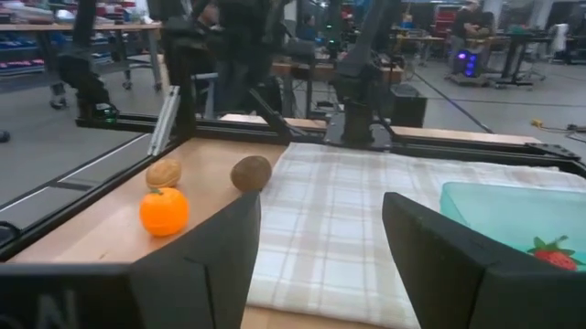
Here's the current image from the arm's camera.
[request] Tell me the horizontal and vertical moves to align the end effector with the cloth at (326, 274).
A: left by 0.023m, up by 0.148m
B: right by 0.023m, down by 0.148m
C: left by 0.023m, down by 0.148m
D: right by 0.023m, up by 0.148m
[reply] B: right by 0.023m, down by 0.148m
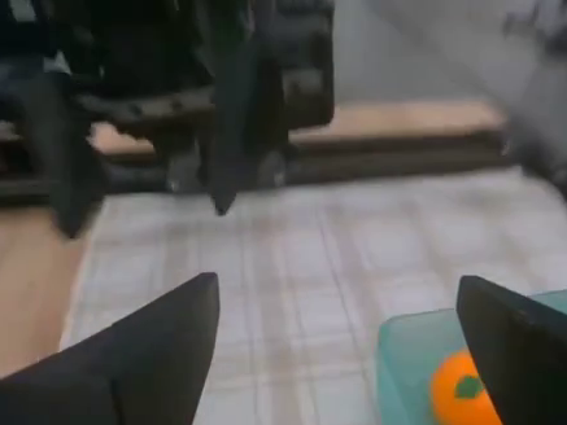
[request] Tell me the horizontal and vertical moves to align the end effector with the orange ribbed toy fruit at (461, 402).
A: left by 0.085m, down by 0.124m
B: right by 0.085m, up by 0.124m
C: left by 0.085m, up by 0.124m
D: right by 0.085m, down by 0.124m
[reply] D: right by 0.085m, down by 0.124m
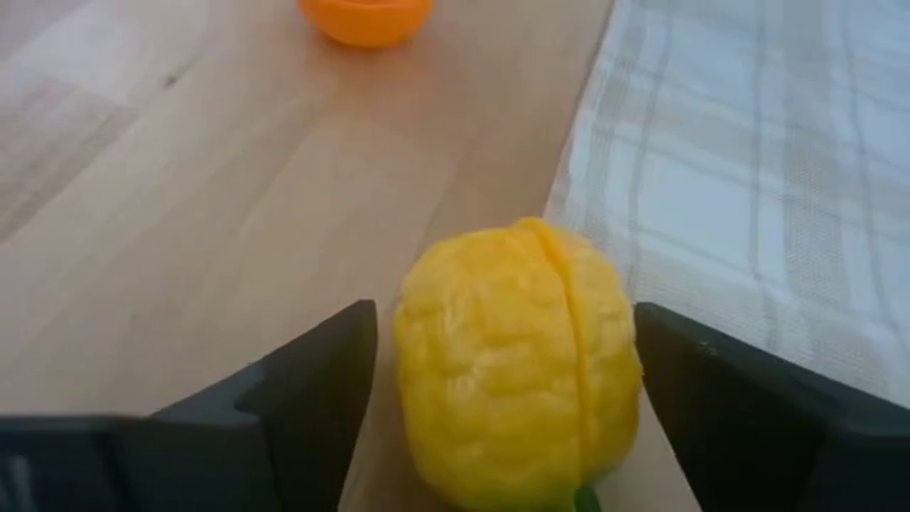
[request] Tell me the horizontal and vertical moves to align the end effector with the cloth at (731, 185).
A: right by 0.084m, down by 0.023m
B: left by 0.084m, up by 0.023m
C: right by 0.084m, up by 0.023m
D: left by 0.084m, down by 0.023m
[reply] C: right by 0.084m, up by 0.023m
